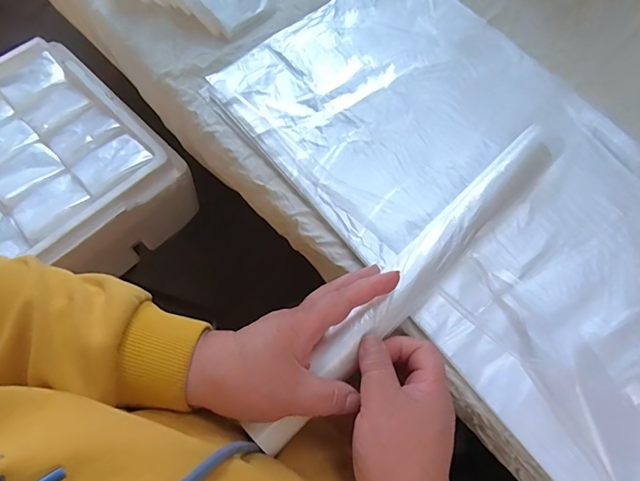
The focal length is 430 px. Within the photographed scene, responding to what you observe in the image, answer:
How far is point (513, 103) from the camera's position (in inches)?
18.02

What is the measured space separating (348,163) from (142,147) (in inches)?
11.00

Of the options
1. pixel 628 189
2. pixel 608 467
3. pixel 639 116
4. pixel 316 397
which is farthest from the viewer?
pixel 639 116

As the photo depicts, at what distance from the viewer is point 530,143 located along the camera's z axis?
402mm

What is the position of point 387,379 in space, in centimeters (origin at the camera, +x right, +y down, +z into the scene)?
(4.6, 9.4, 29.0)

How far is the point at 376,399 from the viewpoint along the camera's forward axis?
0.283m

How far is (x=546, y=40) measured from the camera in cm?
50.3

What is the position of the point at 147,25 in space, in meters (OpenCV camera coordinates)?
(-0.210, -0.260, 0.522)

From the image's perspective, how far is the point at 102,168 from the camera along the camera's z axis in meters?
0.529

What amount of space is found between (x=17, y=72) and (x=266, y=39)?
36.8cm

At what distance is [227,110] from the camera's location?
0.467 m

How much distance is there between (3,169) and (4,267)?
327mm

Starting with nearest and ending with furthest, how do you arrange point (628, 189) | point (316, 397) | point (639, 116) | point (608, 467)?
point (316, 397), point (608, 467), point (628, 189), point (639, 116)

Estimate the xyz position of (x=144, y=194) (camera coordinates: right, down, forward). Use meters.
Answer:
(-0.216, -0.056, 0.526)

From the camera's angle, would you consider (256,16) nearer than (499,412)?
No

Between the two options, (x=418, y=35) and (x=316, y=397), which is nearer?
(x=316, y=397)

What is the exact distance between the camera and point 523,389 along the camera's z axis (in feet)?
1.152

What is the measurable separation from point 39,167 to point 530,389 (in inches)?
23.52

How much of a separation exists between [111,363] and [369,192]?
264 mm

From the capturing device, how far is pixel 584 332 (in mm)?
367

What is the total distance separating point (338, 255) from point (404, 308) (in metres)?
0.091

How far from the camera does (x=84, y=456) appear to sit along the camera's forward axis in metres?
0.183

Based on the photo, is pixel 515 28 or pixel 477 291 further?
pixel 515 28
